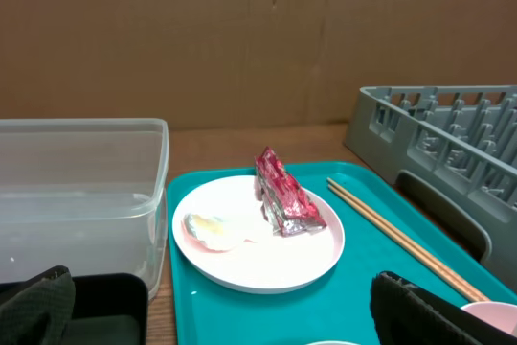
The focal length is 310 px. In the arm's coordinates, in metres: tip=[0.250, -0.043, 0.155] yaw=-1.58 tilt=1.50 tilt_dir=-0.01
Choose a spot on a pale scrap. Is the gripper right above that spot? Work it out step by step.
Pale scrap: at (210, 230)
Where the gripper would land: below the picture
Gap right in the picture: about -0.007 m
Gap up in the picture: about 0.164 m
Picture right, in the arm's axes = (cos(yaw), sin(yaw)) = (cos(-1.58), sin(-1.58)) = (-0.009, -1.000)
Picture up, in the arm's axes = (-sin(yaw), cos(yaw)) = (1.000, -0.009)
Move = gap right * picture right + gap up * picture up = -0.007 * (-0.009, -1.000) + 0.164 * (1.000, -0.009) = (0.164, 0.006) m
Goal = tip + move = (0.250, -0.043) + (0.164, 0.006) = (0.414, -0.037) m
Length of the move = sqrt(0.164^2 + 0.006^2) = 0.164 m
Lined up (within 0.02 m)? 0.164 >= 0.02, so no
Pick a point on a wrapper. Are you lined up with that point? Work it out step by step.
Wrapper: at (288, 196)
Where the gripper would land: below the picture
Gap right in the picture: about 0.081 m
Gap up in the picture: about 0.233 m
Picture right, in the arm's axes = (cos(yaw), sin(yaw)) = (cos(-1.58), sin(-1.58)) = (-0.009, -1.000)
Picture up, in the arm's axes = (-sin(yaw), cos(yaw)) = (1.000, -0.009)
Move = gap right * picture right + gap up * picture up = 0.081 * (-0.009, -1.000) + 0.233 * (1.000, -0.009) = (0.232, -0.083) m
Goal = tip + move = (0.250, -0.043) + (0.232, -0.083) = (0.482, -0.126) m
Length of the move = sqrt(0.232^2 + (-0.083)^2) = 0.246 m
Lined up (within 0.02 m)? 0.246 >= 0.02, so no
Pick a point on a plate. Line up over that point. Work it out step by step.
Plate: at (257, 240)
Where the gripper would land: below the picture
Gap right in the picture: about 0.045 m
Gap up in the picture: about 0.195 m
Picture right, in the arm's axes = (cos(yaw), sin(yaw)) = (cos(-1.58), sin(-1.58)) = (-0.009, -1.000)
Picture up, in the arm's axes = (-sin(yaw), cos(yaw)) = (1.000, -0.009)
Move = gap right * picture right + gap up * picture up = 0.045 * (-0.009, -1.000) + 0.195 * (1.000, -0.009) = (0.195, -0.047) m
Goal = tip + move = (0.250, -0.043) + (0.195, -0.047) = (0.445, -0.090) m
Length of the move = sqrt(0.195^2 + (-0.047)^2) = 0.201 m
Lined up to begin with (within 0.02 m)? 0.201 >= 0.02, so no
